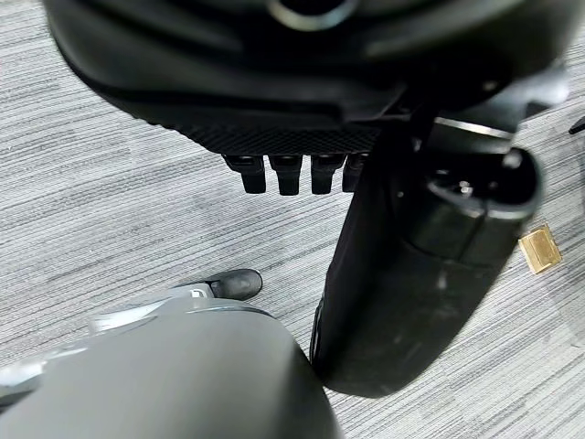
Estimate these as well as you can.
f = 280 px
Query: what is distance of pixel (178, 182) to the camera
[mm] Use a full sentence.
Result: The distance from the camera to pixel (178, 182) is 597 millimeters.
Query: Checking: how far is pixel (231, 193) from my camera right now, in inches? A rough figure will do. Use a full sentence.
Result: From where the picture was taken, pixel (231, 193) is about 24 inches away.
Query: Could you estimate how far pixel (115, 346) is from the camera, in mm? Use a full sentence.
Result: Pixel (115, 346) has a depth from the camera of 109 millimeters.
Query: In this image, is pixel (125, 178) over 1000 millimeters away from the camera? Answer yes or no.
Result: No.
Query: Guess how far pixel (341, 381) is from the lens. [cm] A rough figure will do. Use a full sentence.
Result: Pixel (341, 381) lies at roughly 8 centimeters from the camera.
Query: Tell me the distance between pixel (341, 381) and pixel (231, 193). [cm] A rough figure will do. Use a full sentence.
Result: The distance from pixel (341, 381) to pixel (231, 193) is 57 centimeters.
